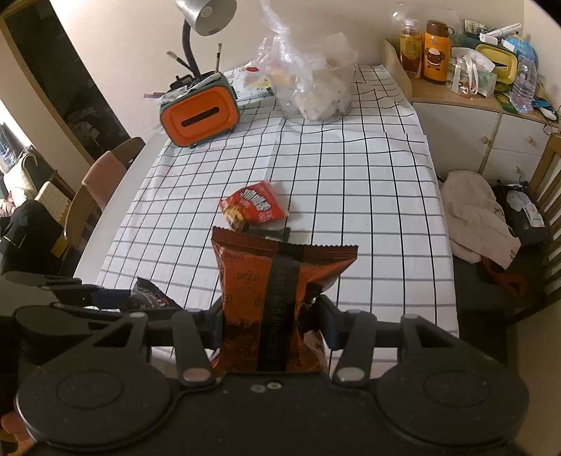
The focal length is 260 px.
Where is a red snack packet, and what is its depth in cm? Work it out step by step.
Position in the image: (254, 203)
Endpoints: (225, 216), (277, 198)
Size in pixels = sqrt((277 - 225)**2 + (216 - 198)**2) = 55 px
Physical size ~ 9.6 cm
Distance = focal length * physical size / size in pixels = 260 * 9.6 / 55 = 45.4 cm
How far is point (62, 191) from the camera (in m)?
1.523
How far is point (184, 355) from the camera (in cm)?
6.3
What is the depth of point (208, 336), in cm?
9.4
